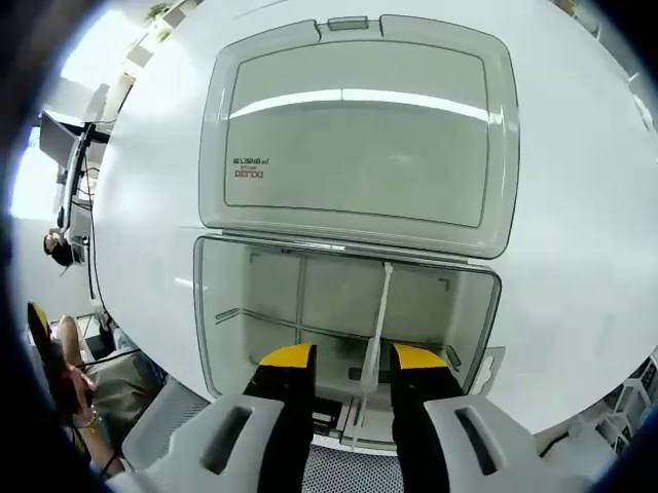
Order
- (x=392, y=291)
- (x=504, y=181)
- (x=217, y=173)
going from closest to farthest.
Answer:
(x=504, y=181), (x=217, y=173), (x=392, y=291)

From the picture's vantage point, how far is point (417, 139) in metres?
0.081

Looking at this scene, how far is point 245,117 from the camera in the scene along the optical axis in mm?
91

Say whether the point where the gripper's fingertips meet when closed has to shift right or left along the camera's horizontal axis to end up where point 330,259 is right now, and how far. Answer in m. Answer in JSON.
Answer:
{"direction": "left", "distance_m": 0.020}

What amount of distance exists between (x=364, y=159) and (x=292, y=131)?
38 mm

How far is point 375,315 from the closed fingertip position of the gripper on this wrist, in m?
0.016

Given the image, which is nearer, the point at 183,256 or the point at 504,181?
the point at 504,181

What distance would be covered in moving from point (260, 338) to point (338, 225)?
4.35 inches

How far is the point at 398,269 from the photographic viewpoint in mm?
128

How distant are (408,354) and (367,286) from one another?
50 mm

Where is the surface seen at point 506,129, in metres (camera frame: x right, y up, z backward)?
(0.075, 0.056, -0.068)

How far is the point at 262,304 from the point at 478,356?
0.457 ft

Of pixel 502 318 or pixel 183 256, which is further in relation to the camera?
pixel 183 256

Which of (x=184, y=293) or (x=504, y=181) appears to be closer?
(x=504, y=181)

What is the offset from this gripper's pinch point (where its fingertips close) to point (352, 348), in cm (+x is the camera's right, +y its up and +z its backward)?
(-0.6, -1.1, -0.6)

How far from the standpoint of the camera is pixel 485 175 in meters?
0.078

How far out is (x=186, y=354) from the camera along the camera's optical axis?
16.6 cm

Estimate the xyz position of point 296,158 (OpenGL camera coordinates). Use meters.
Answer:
(-0.023, 0.043, -0.094)

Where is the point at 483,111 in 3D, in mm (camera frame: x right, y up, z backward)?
(63, 63, -69)

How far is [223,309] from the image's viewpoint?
12.8 cm

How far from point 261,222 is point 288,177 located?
27 millimetres

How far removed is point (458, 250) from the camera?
8.6 cm

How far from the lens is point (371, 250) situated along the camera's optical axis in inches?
3.66

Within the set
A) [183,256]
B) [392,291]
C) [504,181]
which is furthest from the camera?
[183,256]

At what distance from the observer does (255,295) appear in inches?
5.74

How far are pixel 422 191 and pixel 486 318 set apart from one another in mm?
66

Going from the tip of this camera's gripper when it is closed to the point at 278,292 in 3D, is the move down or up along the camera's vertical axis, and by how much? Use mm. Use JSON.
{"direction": "up", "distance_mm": 26}
